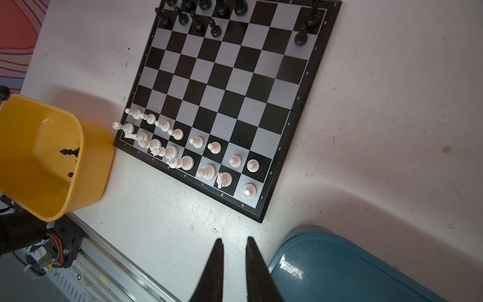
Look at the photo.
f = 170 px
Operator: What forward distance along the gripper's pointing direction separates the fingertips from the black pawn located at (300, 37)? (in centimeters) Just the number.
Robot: 18.9
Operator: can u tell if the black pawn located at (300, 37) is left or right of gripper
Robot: right
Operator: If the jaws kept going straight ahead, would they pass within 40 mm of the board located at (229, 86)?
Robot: No.
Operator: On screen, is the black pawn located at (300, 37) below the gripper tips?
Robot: No.
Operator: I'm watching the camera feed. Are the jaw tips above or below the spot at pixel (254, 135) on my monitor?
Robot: Below.
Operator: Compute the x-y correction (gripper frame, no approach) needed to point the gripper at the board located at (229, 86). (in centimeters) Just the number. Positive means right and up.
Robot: -0.2, 5.4
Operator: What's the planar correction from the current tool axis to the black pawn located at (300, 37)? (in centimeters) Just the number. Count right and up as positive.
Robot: 9.0, 11.1
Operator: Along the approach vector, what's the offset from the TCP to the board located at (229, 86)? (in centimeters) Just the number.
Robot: 19.7
